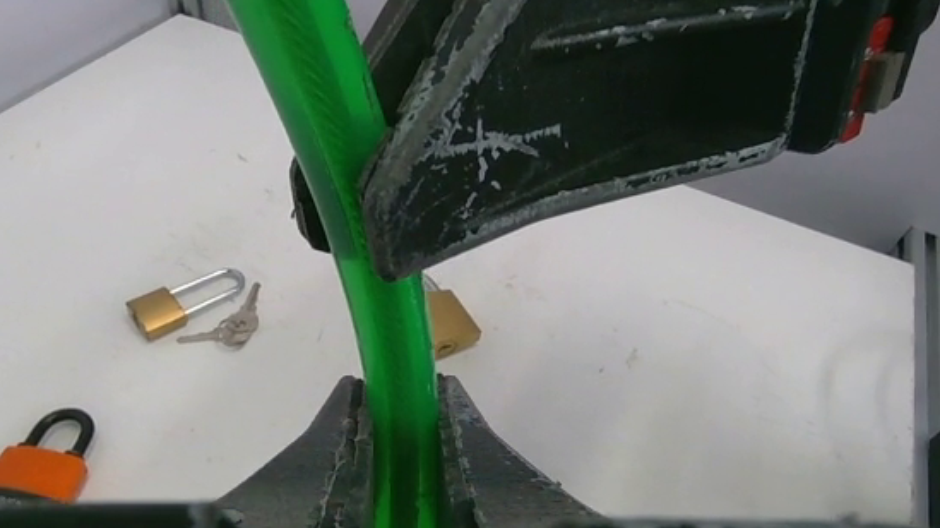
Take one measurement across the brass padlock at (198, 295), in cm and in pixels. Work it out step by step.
Real size ≈ 7.4 cm
Edge pixels: (136, 322), (243, 276)
Size in the image = sqrt((243 - 136)^2 + (322 - 276)^2) = 116 px
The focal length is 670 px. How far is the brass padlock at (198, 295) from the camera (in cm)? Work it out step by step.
Depth = focal length * real size / size in the image = 670 * 7.4 / 116 = 42.7 cm
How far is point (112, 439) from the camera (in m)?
0.363
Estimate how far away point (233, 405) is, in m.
0.382
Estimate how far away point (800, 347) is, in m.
0.441
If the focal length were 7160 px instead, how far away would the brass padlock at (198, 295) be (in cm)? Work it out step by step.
Depth = focal length * real size / size in the image = 7160 * 7.4 / 116 = 456.8 cm
